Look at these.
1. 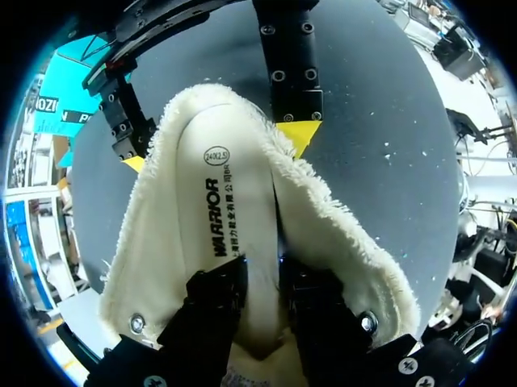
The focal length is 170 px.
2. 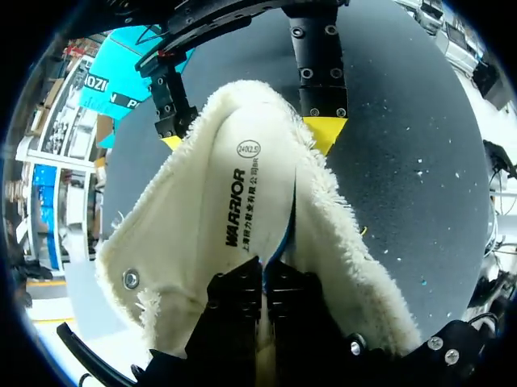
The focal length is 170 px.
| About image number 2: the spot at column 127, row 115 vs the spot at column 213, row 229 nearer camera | spot at column 213, row 229 |
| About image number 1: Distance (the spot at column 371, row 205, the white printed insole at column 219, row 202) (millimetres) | 103 |
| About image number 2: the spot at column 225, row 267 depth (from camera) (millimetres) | 100 |
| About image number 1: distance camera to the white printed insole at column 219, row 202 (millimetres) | 98 |
